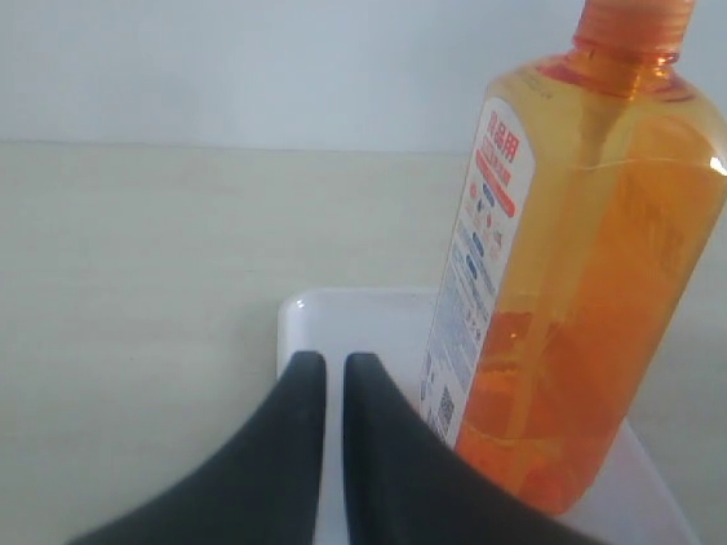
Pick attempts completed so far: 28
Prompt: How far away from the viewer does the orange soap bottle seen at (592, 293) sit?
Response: About 249 mm

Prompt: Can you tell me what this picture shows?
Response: A bottle of orange liquid stands in a white tray on a pale surface, with two dark gripper fingers in the foreground.

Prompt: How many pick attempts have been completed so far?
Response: 28 pick attempts have been completed so far.

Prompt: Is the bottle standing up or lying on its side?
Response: Standing upright

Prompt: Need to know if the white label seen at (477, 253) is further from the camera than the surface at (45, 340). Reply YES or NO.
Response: NO

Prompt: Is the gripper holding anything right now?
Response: No, there is nothing between the gripper's fingers.

